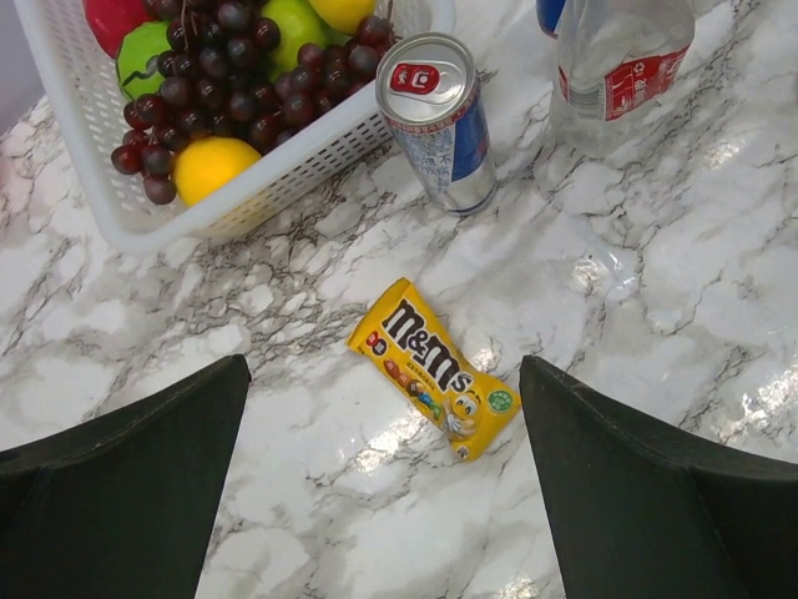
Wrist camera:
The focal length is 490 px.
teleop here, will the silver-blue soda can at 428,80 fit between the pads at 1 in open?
no
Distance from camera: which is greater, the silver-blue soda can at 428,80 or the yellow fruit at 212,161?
the yellow fruit
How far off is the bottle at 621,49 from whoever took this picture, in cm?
approx. 22.4 cm
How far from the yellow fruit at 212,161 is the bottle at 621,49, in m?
approx. 0.266 m
